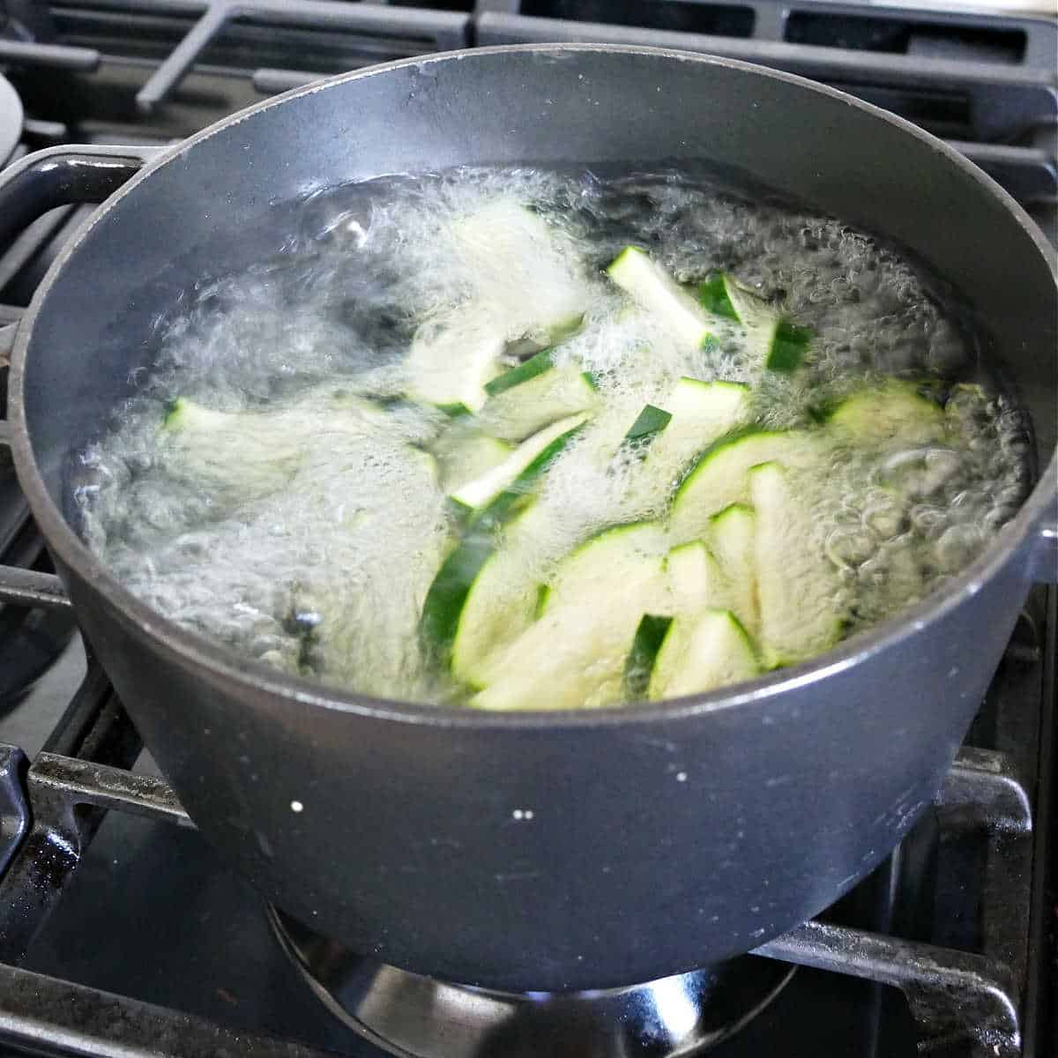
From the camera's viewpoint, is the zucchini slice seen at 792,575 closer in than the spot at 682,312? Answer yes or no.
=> yes
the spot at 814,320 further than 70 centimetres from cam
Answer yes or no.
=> no
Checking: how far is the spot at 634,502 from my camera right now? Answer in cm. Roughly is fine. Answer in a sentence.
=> The camera is separated from the spot at 634,502 by 45 centimetres.
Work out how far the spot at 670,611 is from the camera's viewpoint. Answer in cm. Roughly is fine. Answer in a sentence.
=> The camera sees the spot at 670,611 at a depth of 42 centimetres.
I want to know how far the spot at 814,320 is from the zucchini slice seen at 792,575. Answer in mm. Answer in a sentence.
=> As the crow flies, the spot at 814,320 to the zucchini slice seen at 792,575 is 104 millimetres.
